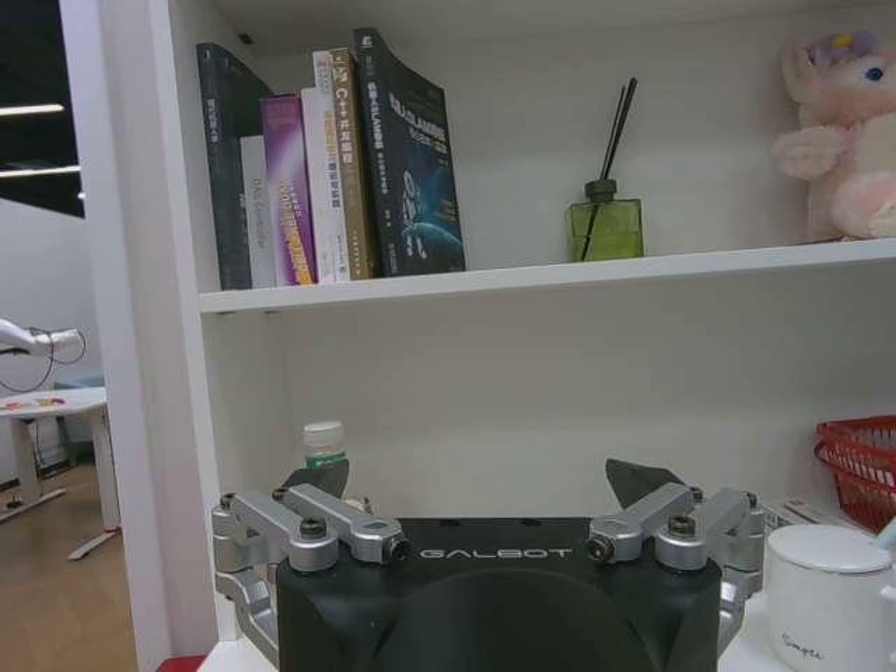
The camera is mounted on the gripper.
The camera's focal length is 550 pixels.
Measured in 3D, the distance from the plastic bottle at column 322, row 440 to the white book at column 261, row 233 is two hundred thirty-two millimetres.
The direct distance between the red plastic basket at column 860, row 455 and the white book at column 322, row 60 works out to seven hundred twenty-eight millimetres.
